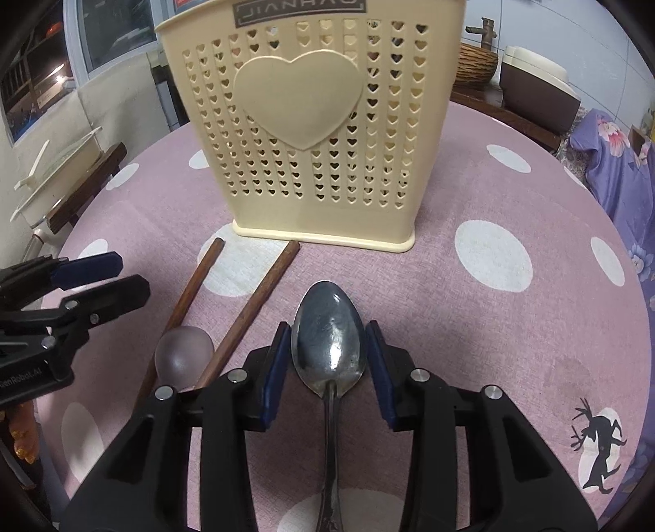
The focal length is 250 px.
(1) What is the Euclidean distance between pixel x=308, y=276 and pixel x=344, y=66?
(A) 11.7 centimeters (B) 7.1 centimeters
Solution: A
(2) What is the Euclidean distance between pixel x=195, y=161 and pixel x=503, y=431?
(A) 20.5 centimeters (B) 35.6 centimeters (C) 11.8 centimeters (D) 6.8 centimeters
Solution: B
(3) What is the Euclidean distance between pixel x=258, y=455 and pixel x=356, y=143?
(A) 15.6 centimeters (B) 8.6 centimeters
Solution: A
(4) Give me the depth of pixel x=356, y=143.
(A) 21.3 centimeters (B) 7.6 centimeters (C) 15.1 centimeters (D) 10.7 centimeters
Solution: D
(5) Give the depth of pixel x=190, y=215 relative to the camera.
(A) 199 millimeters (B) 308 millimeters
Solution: A
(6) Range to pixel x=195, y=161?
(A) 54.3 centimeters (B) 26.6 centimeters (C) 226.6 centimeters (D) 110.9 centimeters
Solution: B
